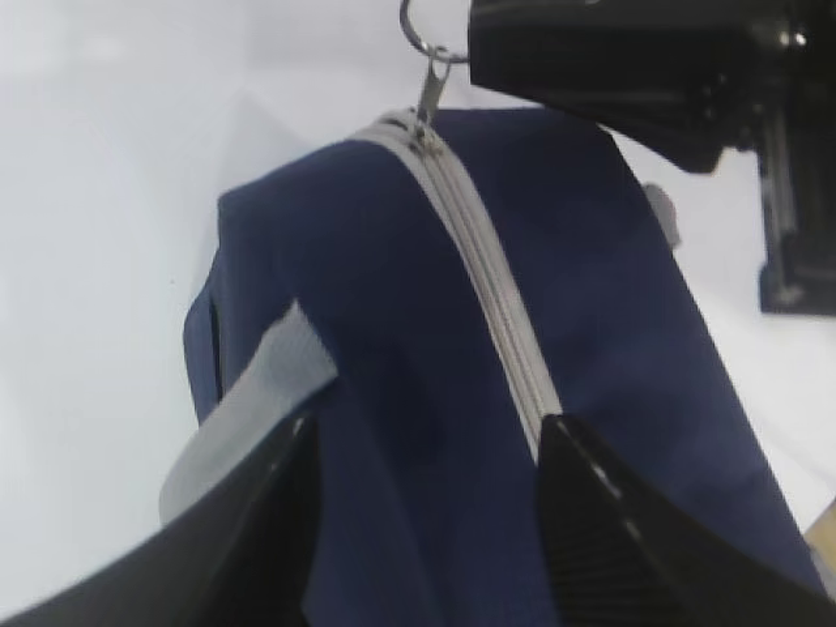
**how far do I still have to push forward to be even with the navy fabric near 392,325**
30 mm.

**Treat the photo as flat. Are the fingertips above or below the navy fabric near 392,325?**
Below.

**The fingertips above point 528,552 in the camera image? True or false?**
True.

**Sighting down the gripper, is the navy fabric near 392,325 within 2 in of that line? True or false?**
True.

